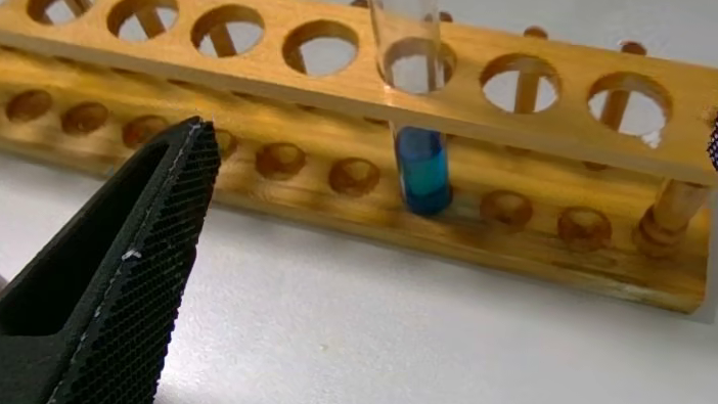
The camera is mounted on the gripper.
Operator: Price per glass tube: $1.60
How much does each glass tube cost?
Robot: $1.60
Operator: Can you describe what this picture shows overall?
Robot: A wooden rack with two levels of round holes and hollows stands on a pale, shiny surface, holding one clear tube with blue liquid at the bottom. A black gripper finger reaches in from the lower left, and a bit of another dark part shows at the right edge.
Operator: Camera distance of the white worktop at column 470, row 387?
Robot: Approx. 23 centimeters.
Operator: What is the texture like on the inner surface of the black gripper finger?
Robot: A grid of small raised bumps
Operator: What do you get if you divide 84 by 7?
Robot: Dividing 84 by 7 gives 12.
